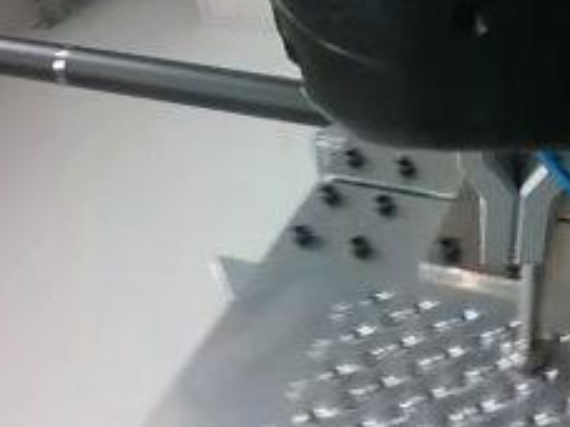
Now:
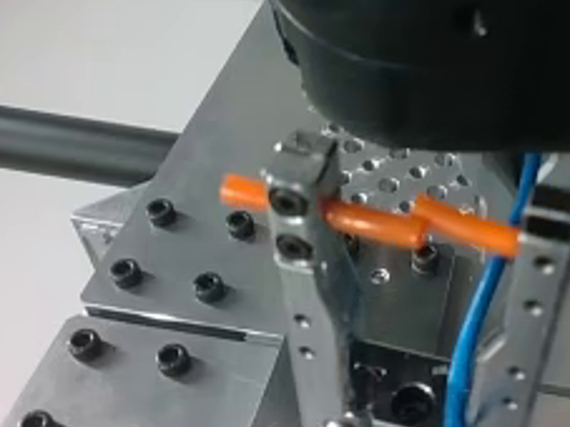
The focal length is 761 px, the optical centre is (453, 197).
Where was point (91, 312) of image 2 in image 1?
[330, 179]
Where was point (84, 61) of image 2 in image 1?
hidden
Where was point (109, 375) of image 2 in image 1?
[344, 211]
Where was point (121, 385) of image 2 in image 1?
[352, 217]
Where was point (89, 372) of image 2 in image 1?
[331, 210]
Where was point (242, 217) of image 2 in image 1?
hidden
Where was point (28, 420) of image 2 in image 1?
[296, 229]
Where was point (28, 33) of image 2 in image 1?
hidden
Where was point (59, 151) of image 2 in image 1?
[297, 102]
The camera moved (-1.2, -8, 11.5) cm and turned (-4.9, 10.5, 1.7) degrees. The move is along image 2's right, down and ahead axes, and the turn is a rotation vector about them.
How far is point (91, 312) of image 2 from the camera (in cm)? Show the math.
Same point in image 1: (330, 179)
Lens distortion: small
Corrected for the turn = (330, 179) rotated by (4.9, -10.5, -1.7) degrees = (178, 117)
Disparity in y = 117 - 312 = -195 px
Pixels from centre = 117 - 197 = -80 px
Depth = (focal length * move down - pixels from centre * move ahead) / disparity = (761 * (-8) - (-80) * 11.5) / (-195) = (-6088 - (-920)) / (-195) = -5168 / (-195) = 26.5 cm
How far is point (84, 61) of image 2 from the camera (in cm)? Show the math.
Same point in image 1: hidden, so can't triangulate
Depth ~ 140.2 cm
